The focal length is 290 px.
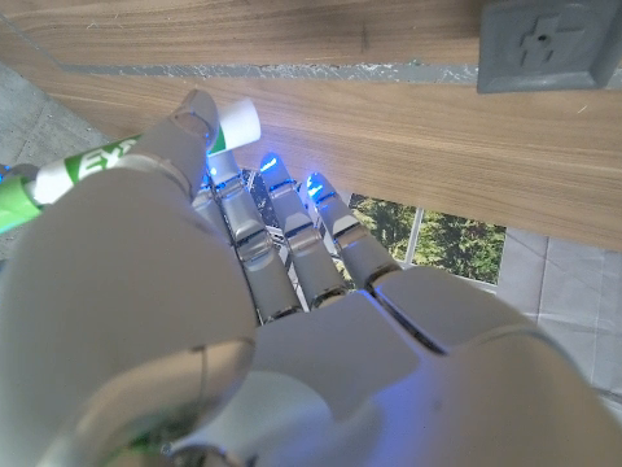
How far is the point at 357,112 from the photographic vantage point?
32.2 cm

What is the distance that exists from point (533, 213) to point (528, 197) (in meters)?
0.04

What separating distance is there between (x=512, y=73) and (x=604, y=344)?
37.7cm

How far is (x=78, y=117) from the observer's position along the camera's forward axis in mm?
687

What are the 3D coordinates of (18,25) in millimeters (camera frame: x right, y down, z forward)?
(-435, -285, 389)

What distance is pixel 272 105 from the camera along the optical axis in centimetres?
36.0

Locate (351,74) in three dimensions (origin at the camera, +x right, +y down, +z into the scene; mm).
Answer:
(36, -134, 275)

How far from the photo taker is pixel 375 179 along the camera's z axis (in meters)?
0.45

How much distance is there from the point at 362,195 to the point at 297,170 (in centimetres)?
12.0

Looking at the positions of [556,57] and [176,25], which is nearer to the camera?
[556,57]

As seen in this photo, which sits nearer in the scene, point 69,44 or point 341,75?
point 341,75

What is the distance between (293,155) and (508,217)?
306 mm

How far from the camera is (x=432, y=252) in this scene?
1.521 ft

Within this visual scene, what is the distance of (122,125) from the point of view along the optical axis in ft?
2.05

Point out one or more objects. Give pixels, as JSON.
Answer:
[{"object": "marker", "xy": [78, 175]}]

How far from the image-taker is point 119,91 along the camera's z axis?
47.1 centimetres

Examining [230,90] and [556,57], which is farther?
[230,90]

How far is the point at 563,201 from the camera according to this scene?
349 mm
